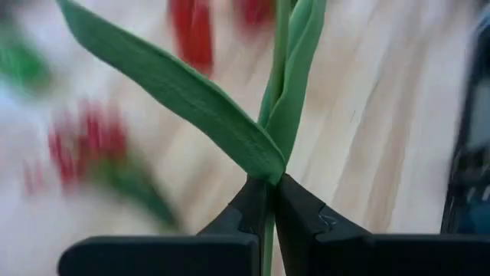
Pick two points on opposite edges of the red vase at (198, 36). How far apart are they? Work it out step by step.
Physical size ≈ 4.4 cm
Edges: (177, 38), (211, 35)
Apparent size = √((211 − 177)² + (38 − 35)²) = 34 px
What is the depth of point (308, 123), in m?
0.36
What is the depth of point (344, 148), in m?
0.35
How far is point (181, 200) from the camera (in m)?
0.31
